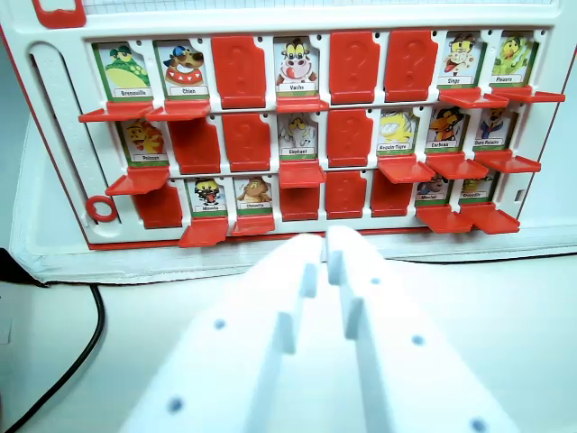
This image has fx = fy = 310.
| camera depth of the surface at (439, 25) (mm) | 168 |
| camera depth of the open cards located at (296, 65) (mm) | 179 |
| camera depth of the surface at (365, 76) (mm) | 178 |
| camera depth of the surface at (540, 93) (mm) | 181 |
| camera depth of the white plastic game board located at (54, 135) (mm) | 185 |
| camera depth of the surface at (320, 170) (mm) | 196 |
